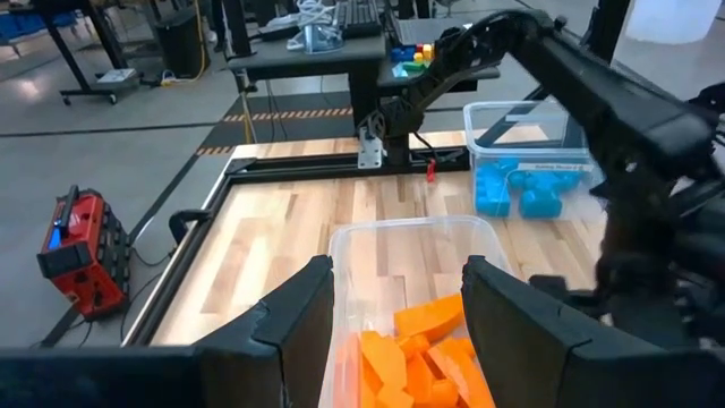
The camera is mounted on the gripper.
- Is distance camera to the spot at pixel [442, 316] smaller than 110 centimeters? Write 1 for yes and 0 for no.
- 1
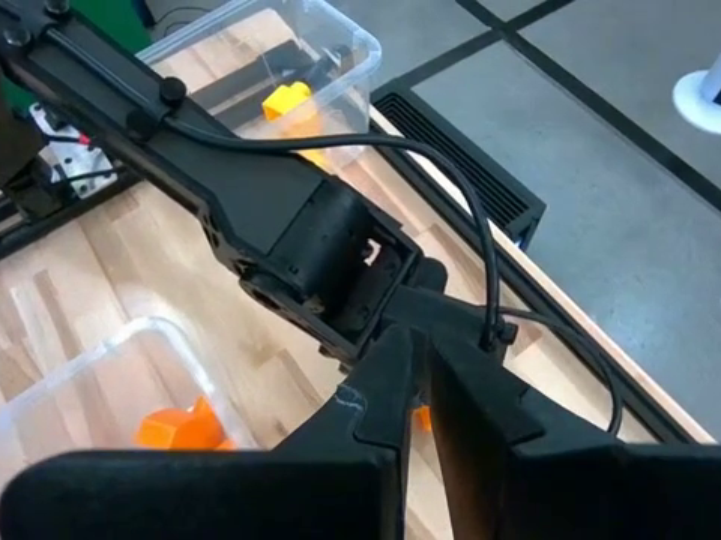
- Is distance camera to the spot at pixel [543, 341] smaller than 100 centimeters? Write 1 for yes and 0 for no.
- 1
